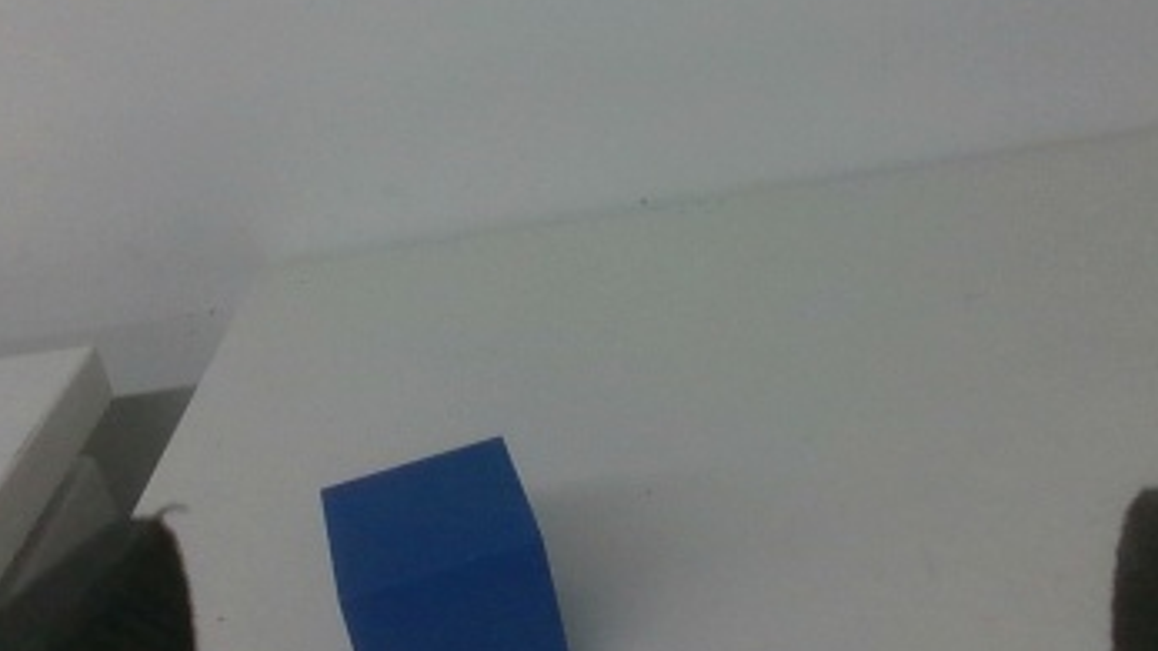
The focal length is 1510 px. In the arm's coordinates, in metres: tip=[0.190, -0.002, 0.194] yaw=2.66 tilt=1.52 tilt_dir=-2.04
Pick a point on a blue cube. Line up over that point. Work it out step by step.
Blue cube: at (445, 599)
Where the gripper would land: below the image
Gap right in the image ≈ -0.065 m
Gap up in the image ≈ 0.193 m
Image right, in the arm's axes = (cos(yaw), sin(yaw)) = (cos(2.66), sin(2.66)) = (-0.886, 0.463)
Image up, in the arm's axes = (-sin(yaw), cos(yaw)) = (-0.463, -0.886)
Move = gap right * image right + gap up * image up = -0.065 * (-0.886, 0.463) + 0.193 * (-0.463, -0.886) = (-0.032, -0.201) m
Goal = tip + move = (0.190, -0.002) + (-0.032, -0.201) = (0.158, -0.203) m
Length of the move = sqrt((-0.032)^2 + (-0.201)^2) = 0.204 m
Already lined up (within 0.02 m)? 0.204 >= 0.02, so no
